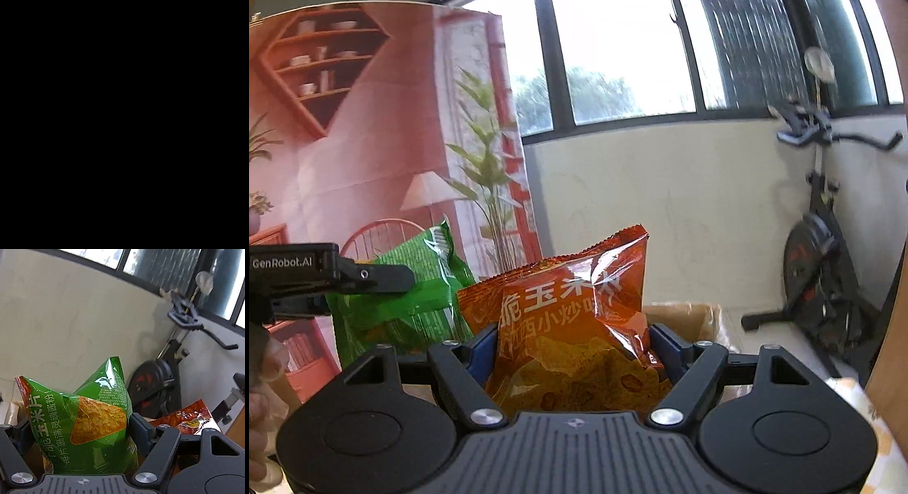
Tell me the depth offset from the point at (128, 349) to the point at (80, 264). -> -0.29 m
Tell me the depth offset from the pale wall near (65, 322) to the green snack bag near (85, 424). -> -1.22 m
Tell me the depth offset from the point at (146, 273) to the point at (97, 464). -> -1.43 m
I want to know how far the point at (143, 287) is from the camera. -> 1.51 m
